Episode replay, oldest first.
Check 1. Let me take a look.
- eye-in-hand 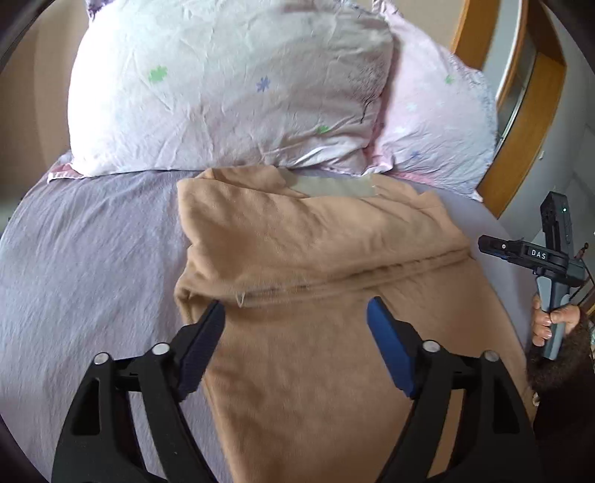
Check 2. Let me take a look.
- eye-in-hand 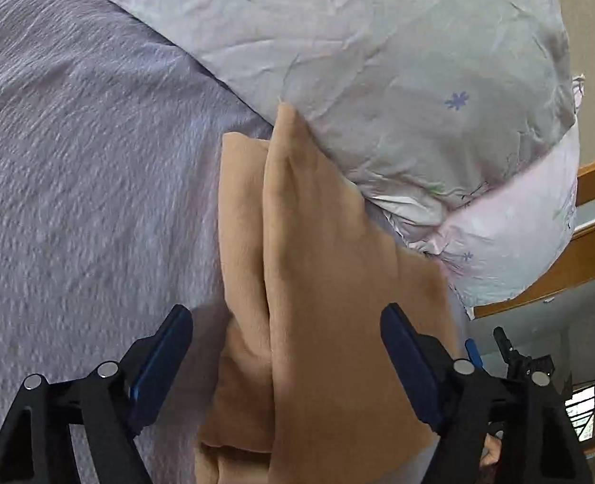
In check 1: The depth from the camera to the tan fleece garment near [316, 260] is 23 cm.
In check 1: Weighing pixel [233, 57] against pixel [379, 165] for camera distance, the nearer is pixel [233, 57].
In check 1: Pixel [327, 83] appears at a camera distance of 27 cm.
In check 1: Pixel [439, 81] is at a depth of 32 cm.
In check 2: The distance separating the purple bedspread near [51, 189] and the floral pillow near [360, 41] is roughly 17 cm.
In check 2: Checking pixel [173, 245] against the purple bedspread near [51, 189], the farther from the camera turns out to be pixel [173, 245].
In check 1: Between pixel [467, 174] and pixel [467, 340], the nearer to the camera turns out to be pixel [467, 340].
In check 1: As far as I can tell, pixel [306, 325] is 18 cm from the camera.
